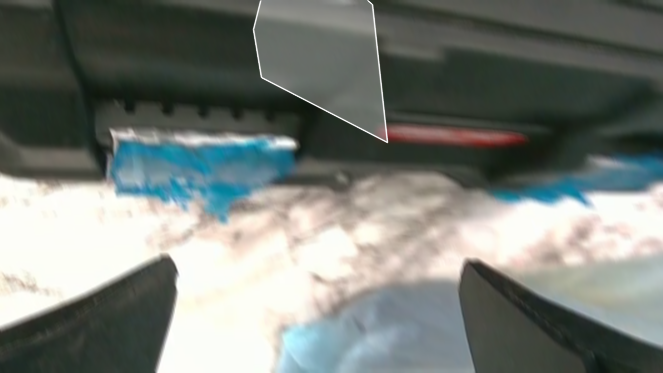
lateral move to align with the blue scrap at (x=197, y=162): 1.9 inches left
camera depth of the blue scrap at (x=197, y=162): 7.4 inches
